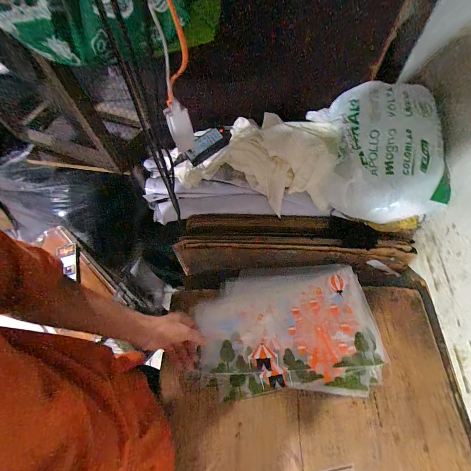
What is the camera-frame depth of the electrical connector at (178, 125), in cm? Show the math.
Opposite edges: (172, 100), (189, 149)
Actual size parallel to the image plane ≈ 8.8 cm
Size in the image = √((189 − 172)² + (149 − 100)²) = 52 px
Focal length ≈ 250 px
Depth = focal length × actual size / size in the image = 250 × 8.8 / 52 = 42.3 cm
